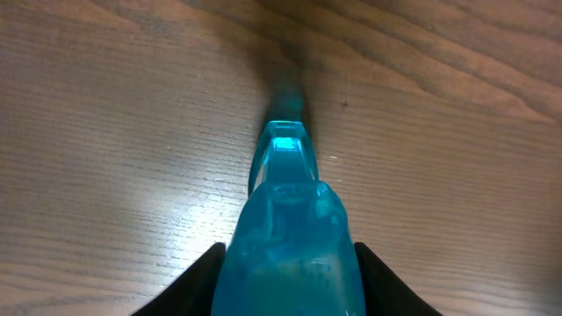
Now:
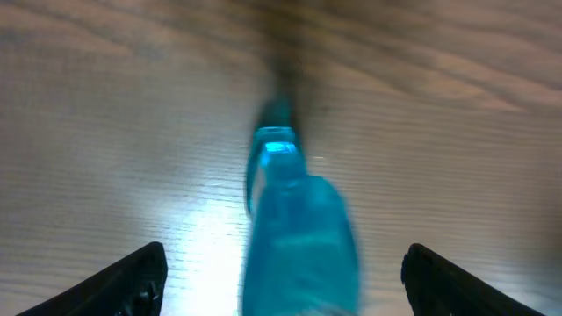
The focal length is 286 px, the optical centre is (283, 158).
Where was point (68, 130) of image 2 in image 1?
[61, 109]
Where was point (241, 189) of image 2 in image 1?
[246, 185]
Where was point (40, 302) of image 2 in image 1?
[21, 294]
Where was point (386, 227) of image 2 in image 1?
[397, 235]
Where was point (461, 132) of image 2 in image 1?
[485, 140]
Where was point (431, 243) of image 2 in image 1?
[443, 254]
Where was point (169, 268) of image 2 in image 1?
[164, 265]
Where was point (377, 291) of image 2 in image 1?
hidden
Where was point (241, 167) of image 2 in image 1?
[248, 162]
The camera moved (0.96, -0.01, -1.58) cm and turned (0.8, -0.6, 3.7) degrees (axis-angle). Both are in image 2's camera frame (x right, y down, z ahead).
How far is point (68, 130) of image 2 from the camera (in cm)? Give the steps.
Match in image 1: (61, 109)
Lens distortion: small
With the camera's turn undone = (61, 109) rotated by (-0.8, 0.6, -3.7) degrees = (64, 128)
Shift in x = 64 - 68 = -4 px, too small to triangulate
Depth ≈ 18.2 cm
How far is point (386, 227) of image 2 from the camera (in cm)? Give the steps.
Match in image 1: (397, 235)
Lens distortion: small
With the camera's turn undone = (397, 235) rotated by (-0.8, 0.6, -3.7) degrees = (406, 232)
Shift in x = 406 - 386 = 20 px
Pixels from centre = 406 - 283 = 123 px
Depth = (focal length * move right - pixels from centre * move ahead) / shift = (286 * 0.96 - 123 * (-1.58)) / 20 = (274.56 - (-194.34)) / 20 = 468.9 / 20 = 23.4 cm
